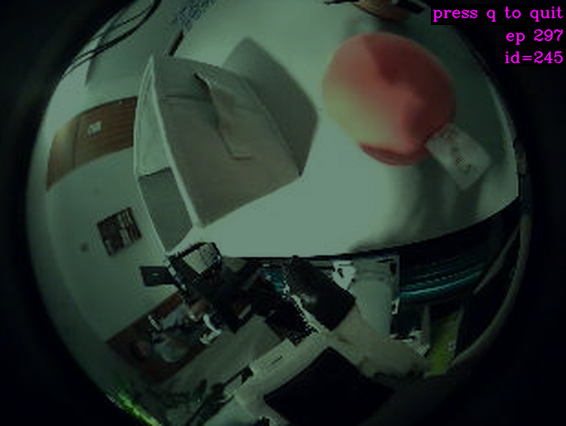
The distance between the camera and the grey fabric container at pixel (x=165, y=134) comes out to 6 cm.
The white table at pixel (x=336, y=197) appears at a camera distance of 18 cm.
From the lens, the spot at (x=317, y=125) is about 16 cm away.
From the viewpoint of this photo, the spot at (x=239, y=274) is 83 cm away.
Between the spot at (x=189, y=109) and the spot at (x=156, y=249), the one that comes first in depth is the spot at (x=189, y=109).
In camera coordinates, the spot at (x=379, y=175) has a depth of 14 cm.
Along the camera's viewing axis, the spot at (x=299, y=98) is 15 cm out.
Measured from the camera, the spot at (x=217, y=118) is 10 cm away.
